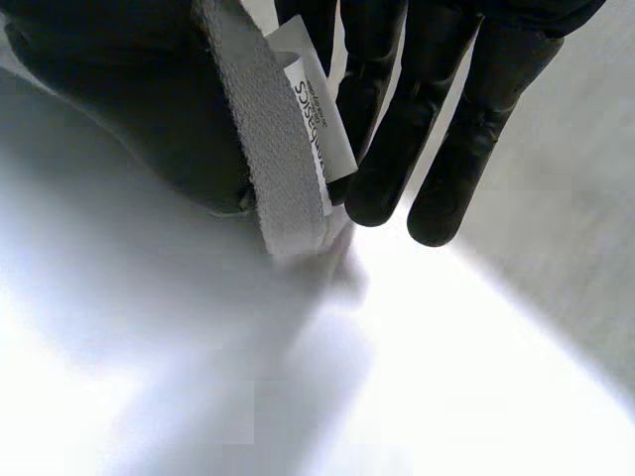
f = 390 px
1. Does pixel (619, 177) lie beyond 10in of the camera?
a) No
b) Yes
b) Yes
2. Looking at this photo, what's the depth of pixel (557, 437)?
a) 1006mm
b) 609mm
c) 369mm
c) 369mm
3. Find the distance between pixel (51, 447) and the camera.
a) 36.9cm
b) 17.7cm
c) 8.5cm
b) 17.7cm
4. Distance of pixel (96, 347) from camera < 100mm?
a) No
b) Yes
a) No
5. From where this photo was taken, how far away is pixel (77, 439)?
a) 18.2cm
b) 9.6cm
a) 18.2cm
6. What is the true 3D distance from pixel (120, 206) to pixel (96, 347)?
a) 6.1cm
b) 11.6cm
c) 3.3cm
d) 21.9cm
b) 11.6cm
